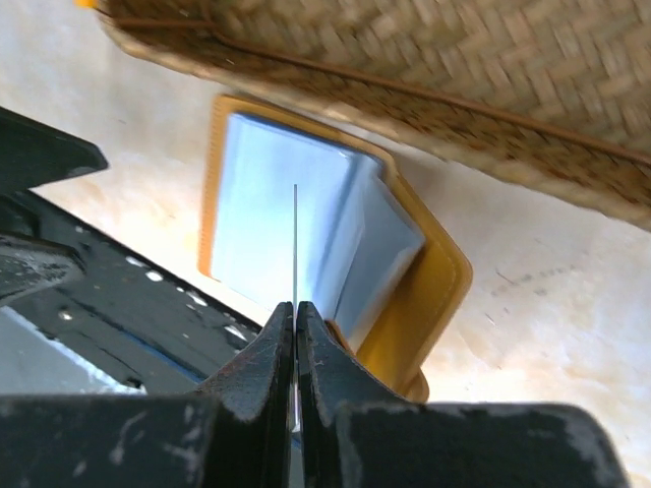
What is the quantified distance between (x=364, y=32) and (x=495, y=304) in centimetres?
12.2

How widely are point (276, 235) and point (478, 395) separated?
4.82 inches

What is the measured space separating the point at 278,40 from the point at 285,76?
0.045 meters

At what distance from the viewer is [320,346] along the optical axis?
10.0 centimetres

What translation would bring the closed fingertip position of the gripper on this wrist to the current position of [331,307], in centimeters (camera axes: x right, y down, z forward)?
(1.2, 0.7, 4.8)

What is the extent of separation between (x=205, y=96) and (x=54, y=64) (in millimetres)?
101

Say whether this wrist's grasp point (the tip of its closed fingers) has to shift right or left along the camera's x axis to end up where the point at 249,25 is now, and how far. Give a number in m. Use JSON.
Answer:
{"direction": "left", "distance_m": 0.022}

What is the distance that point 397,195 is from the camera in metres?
0.161

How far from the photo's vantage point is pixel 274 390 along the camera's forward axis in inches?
2.96

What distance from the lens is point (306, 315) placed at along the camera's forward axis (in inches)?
4.89

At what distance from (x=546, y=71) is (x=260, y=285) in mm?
155

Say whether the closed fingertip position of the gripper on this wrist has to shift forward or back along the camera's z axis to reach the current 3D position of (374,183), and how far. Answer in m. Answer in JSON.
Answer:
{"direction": "forward", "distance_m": 0.026}

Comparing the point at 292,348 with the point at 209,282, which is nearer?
the point at 292,348

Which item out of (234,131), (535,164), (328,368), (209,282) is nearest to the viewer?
(328,368)

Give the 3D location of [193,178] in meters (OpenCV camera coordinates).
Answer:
(-0.069, -0.034, 0.226)

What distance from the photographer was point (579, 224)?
16.3 cm

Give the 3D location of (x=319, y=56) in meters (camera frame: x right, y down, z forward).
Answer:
(-0.002, -0.074, 0.174)

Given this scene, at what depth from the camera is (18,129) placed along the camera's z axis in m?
0.166

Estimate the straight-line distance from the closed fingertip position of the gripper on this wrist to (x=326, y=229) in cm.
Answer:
5.9

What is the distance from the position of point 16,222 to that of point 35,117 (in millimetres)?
77

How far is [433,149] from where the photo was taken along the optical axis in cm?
11.2

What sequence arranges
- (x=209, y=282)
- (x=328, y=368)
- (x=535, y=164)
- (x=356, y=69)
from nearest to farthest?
1. (x=328, y=368)
2. (x=535, y=164)
3. (x=356, y=69)
4. (x=209, y=282)

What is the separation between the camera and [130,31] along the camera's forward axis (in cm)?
14.1

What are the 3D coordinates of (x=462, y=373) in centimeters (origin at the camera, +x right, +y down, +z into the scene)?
(6.4, 6.1, 20.8)

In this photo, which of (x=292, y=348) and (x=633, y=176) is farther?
(x=633, y=176)

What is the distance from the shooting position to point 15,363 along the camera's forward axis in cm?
38.1

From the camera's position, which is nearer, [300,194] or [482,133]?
[482,133]
